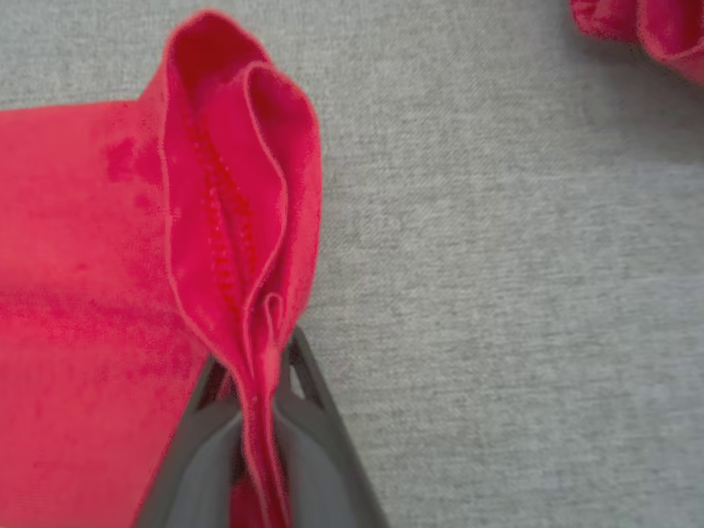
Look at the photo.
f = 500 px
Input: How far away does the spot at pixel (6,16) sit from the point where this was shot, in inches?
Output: 5.0 inches.
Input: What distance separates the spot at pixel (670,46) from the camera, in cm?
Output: 11.4 centimeters.
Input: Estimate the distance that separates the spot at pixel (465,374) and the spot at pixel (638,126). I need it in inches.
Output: 3.0 inches.
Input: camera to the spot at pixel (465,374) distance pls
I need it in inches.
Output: 4.4 inches.
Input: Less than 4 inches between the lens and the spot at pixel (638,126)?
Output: No.
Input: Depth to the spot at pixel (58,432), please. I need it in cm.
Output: 9.2 centimeters.
